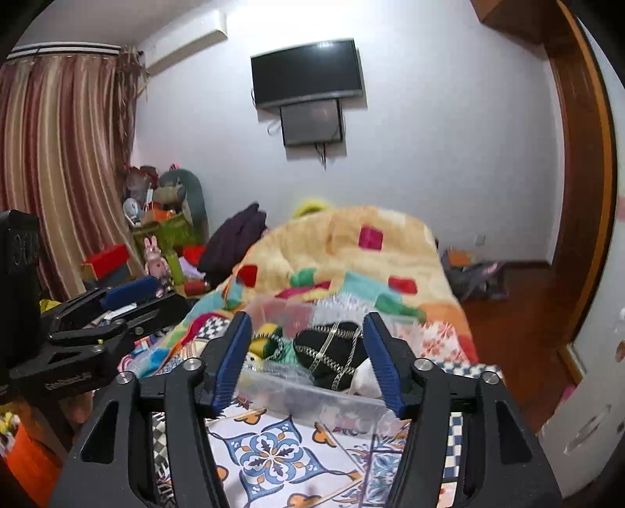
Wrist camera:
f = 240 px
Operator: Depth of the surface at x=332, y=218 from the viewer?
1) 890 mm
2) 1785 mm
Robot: 1
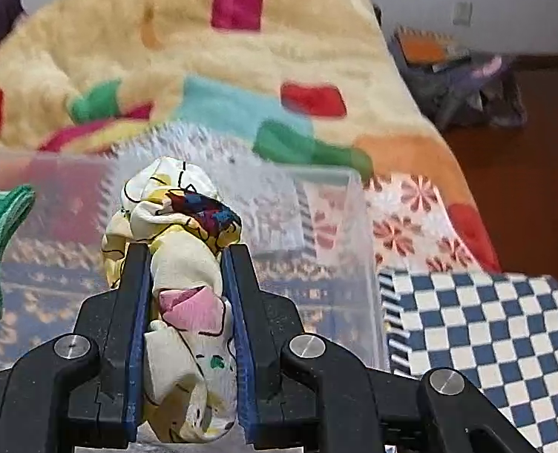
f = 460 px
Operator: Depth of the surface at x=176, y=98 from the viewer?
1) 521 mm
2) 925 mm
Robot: 1
